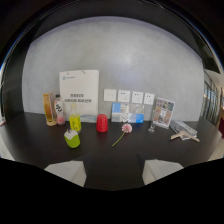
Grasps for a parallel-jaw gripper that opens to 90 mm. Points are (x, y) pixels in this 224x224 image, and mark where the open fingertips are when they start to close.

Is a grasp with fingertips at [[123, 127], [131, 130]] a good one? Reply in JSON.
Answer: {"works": false, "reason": "finger_hits_object"}

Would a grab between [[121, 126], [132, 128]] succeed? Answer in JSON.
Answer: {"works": false, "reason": "slips"}

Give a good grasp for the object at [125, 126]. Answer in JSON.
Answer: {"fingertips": [[121, 128], [132, 130]]}

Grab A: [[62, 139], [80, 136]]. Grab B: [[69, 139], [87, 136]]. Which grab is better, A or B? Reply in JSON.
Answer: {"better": "A", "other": "finger_hits_object"}

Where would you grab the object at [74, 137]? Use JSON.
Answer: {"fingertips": [[62, 138], [80, 135]]}

